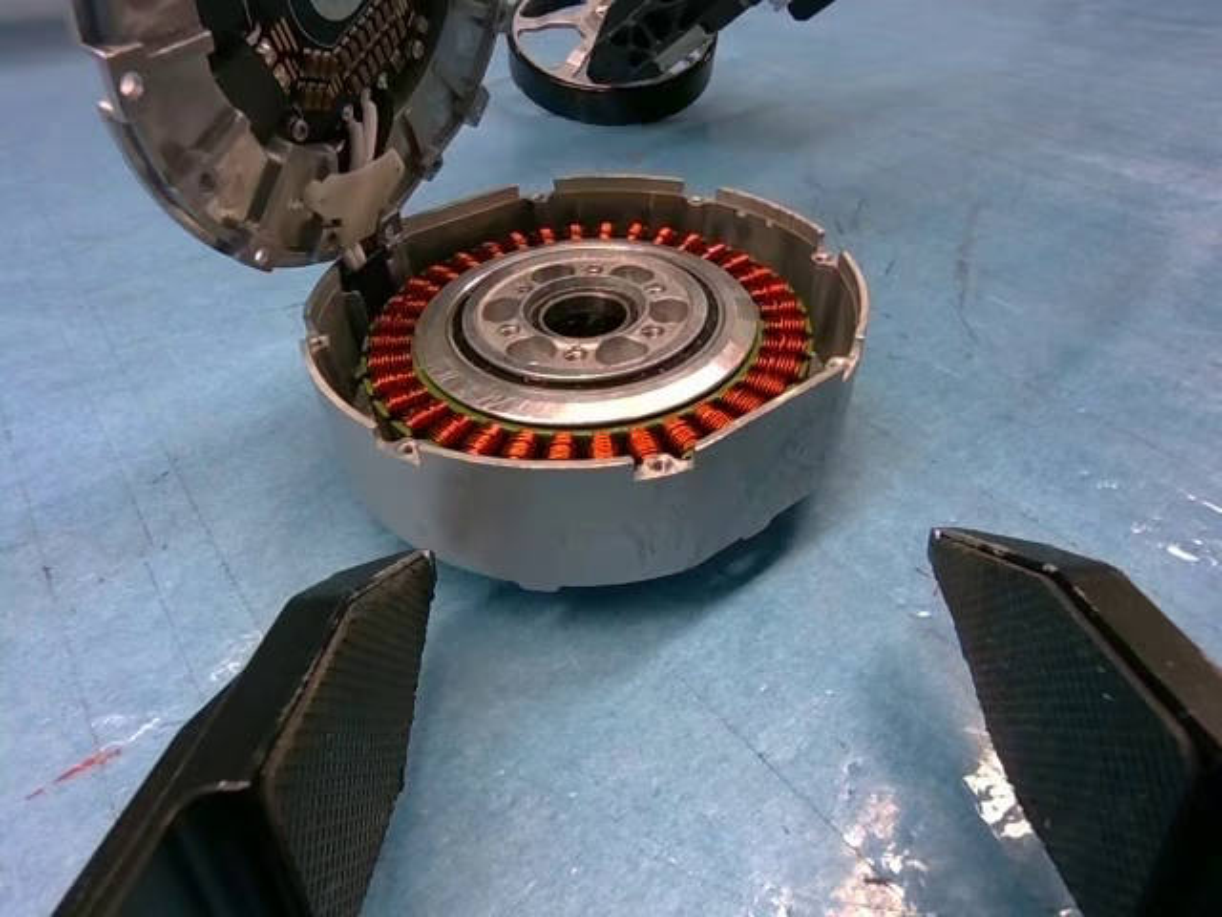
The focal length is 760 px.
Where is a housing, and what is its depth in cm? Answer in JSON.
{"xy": [581, 413], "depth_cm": 11.3}
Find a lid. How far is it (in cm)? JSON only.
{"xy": [268, 107], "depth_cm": 10.8}
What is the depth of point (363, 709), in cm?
8.0
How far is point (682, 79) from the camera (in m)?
0.272
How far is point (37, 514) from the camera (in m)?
0.139
